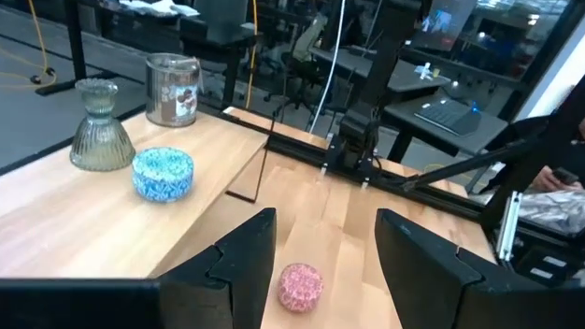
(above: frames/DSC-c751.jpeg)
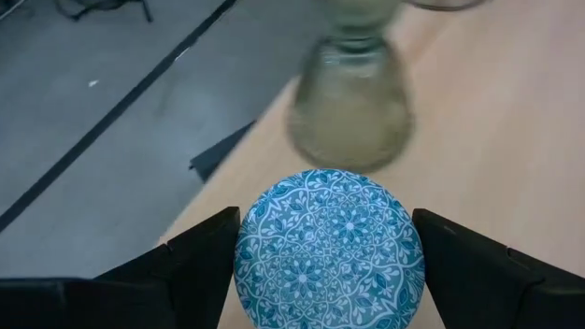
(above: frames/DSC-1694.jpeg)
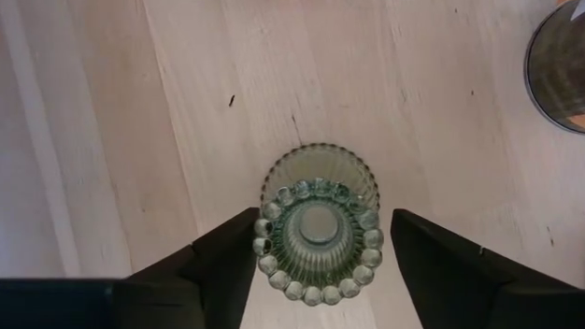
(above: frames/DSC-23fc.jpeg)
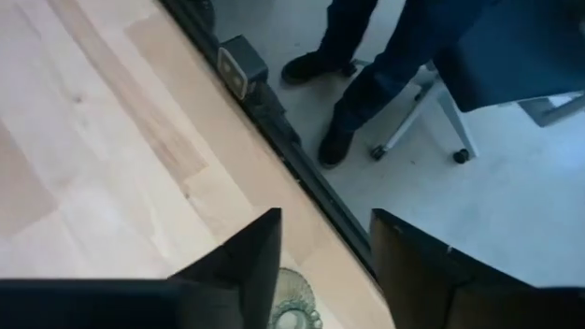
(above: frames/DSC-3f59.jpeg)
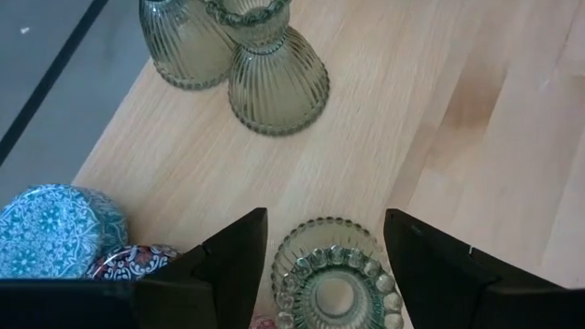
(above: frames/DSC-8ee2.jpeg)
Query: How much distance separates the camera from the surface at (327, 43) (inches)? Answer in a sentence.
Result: Along the camera's viewing axis, the surface at (327, 43) is 8.5 inches out.
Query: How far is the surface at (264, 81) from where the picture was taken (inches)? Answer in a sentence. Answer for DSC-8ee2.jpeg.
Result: The surface at (264, 81) appears at a camera distance of 6.6 inches.
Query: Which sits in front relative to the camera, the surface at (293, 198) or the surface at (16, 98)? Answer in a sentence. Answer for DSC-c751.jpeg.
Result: Comparing how far the surface at (293, 198) and the surface at (16, 98) are from the camera, the nearer is the surface at (293, 198).
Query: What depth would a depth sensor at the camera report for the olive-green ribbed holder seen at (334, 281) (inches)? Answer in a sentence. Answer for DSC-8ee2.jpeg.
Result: The distance between the lens and the olive-green ribbed holder seen at (334, 281) is 3.6 inches.
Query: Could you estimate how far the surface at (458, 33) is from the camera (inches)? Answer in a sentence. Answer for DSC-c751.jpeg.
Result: Looking through the camera, the surface at (458, 33) is about 57.2 inches away.
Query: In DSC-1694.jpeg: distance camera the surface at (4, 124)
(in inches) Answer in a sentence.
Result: The estimated depth of the surface at (4, 124) from the camera is 60.8 inches.
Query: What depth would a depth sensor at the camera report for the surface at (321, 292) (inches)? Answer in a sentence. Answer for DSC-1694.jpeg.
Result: Measured from the camera, the surface at (321, 292) is 3.4 inches away.
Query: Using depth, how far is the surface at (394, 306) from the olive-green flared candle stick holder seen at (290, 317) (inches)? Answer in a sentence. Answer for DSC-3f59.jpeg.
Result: In the real scene, the surface at (394, 306) and the olive-green flared candle stick holder seen at (290, 317) are separated by 9.0 inches, point to point.
